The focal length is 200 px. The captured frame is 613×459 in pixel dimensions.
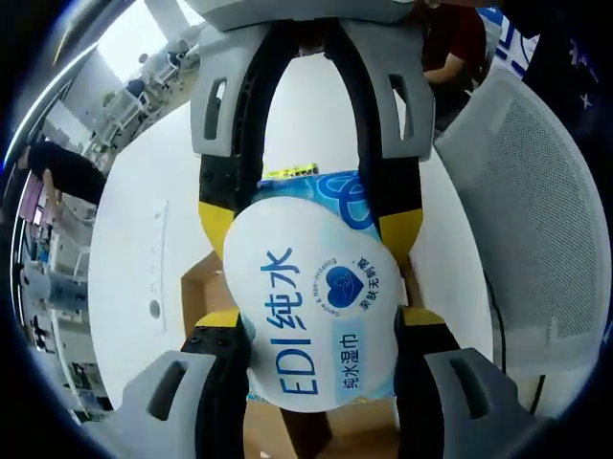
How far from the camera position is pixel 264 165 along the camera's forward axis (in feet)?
1.150

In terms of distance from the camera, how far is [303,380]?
0.070m

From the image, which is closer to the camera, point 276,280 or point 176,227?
point 276,280

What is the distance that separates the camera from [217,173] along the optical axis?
3.02 inches

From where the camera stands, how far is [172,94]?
2.339 m

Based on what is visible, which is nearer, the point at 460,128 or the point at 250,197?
the point at 250,197

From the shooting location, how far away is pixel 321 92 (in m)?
0.405

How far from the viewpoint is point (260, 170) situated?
91mm

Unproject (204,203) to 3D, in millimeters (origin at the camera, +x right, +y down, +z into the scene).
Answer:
(-50, -9, 83)

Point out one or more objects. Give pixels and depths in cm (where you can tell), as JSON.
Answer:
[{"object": "box", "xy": [199, 287], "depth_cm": 26.9}, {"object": "grey mesh chair", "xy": [536, 220]}, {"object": "green printed card", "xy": [288, 172]}, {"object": "white round table", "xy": [144, 211], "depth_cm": 38.6}]

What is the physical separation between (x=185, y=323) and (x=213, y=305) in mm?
56

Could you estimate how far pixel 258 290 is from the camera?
0.257ft

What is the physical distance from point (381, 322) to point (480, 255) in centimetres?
28.9

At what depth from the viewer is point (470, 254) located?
0.778 feet

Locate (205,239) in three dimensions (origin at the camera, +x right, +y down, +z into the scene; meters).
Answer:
(-0.194, 0.030, 0.321)

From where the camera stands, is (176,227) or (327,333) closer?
(327,333)

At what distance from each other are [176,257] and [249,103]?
1.198ft
